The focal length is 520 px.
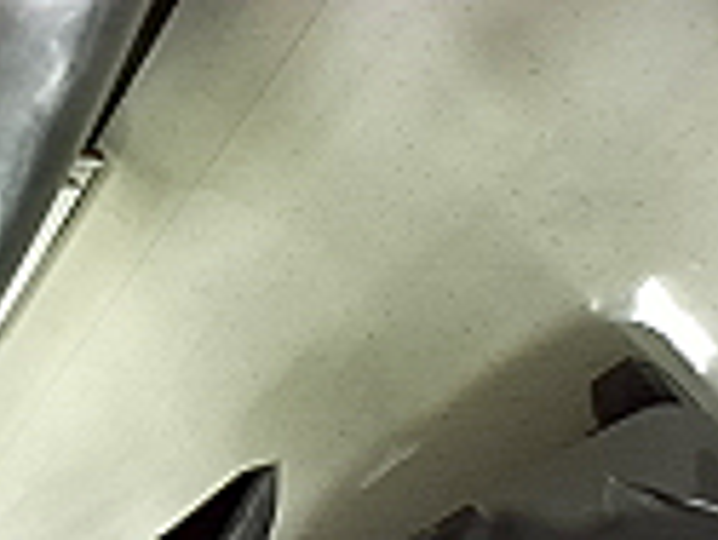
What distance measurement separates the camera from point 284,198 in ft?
2.466

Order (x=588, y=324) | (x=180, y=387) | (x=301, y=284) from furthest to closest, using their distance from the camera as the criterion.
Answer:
(x=180, y=387)
(x=301, y=284)
(x=588, y=324)

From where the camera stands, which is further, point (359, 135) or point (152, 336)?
point (152, 336)

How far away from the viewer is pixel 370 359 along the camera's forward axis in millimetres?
738

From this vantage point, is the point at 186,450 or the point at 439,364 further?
the point at 186,450

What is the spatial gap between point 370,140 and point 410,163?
0.064 m

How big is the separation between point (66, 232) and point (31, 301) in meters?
0.166

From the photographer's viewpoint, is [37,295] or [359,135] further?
[37,295]

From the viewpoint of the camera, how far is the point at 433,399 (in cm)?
70.5

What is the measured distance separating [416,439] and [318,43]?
56.0 cm

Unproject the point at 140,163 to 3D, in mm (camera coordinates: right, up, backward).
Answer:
(-352, 172, -839)

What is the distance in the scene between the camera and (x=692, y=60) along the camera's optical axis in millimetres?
543

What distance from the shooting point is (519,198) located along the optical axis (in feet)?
2.056

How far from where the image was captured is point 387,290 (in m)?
0.710

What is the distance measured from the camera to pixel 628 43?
559 mm

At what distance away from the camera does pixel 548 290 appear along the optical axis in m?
0.625

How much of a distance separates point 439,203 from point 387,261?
10.4 centimetres

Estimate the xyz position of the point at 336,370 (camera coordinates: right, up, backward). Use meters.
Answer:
(-0.033, -0.148, -0.764)

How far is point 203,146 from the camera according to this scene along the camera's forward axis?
2.584ft

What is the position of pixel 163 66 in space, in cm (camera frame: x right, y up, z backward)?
(-29.6, 31.0, -78.8)

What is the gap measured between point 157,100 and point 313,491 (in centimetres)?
65.1

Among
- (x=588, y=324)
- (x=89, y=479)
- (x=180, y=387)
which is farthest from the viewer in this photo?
(x=89, y=479)

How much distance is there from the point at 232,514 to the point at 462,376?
582 mm
